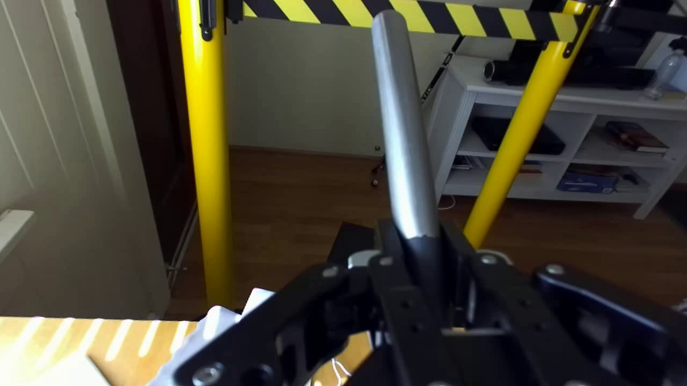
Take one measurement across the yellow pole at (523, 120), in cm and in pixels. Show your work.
Physical size ≈ 6.1 cm
Opposite edges: (513, 115), (539, 128)
Size in pixels = √((539 − 513)² + (128 − 115)²) = 29 px
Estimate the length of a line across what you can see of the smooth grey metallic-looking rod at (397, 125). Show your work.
Physical size ≈ 1.6 cm
Opposite edges: (383, 127), (421, 122)
Size in pixels = √((421 − 383)² + (127 − 122)²) = 38 px
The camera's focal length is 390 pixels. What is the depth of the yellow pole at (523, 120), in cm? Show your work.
Depth = focal length × physical size / size in pixels = 390 × 6.1 / 29 = 82.0 cm
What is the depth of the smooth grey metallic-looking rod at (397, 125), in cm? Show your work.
Depth = focal length × physical size / size in pixels = 390 × 1.6 / 38 = 16.4 cm
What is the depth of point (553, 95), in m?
0.802
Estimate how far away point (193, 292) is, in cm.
136.4
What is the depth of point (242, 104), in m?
1.935
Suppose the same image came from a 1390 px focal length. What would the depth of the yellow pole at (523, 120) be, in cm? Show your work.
Depth = focal length × physical size / size in pixels = 1390 × 6.1 / 29 = 292.4 cm
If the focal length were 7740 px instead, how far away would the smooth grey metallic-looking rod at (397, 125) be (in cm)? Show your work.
Depth = focal length × physical size / size in pixels = 7740 × 1.6 / 38 = 325.9 cm
